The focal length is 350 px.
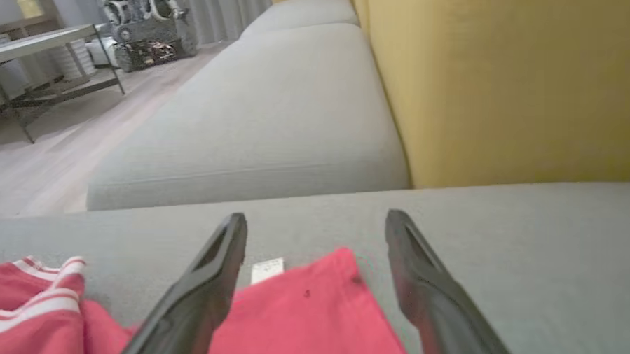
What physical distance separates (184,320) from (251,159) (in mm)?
486

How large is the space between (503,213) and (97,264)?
39.6 centimetres

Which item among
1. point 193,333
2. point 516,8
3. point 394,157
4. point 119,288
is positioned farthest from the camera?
point 394,157

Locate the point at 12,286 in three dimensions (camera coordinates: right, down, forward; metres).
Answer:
(-0.242, 0.087, 0.263)

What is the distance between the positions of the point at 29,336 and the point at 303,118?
19.30 inches

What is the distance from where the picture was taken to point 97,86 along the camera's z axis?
2257mm

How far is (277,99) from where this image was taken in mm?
694

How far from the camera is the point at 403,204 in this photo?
1.182 ft

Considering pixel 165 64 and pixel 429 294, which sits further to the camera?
pixel 165 64

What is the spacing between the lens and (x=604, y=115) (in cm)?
39.7

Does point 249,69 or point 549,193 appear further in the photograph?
point 249,69

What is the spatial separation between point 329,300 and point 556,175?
1.222 feet

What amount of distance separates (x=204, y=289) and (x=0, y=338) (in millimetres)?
214

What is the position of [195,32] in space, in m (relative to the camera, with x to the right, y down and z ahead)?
(-1.189, -1.441, 3.507)

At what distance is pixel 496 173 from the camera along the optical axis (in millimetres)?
451

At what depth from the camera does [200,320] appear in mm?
74

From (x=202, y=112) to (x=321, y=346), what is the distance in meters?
0.573

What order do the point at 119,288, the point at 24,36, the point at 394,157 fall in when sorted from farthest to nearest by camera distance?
the point at 24,36, the point at 394,157, the point at 119,288

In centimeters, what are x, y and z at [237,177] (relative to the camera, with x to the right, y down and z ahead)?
(-12.2, 0.1, 54.2)

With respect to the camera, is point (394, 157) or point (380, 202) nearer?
point (380, 202)

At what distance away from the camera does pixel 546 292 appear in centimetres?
24.0

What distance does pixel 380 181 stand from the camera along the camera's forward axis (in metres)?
0.535

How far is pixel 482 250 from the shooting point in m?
0.282
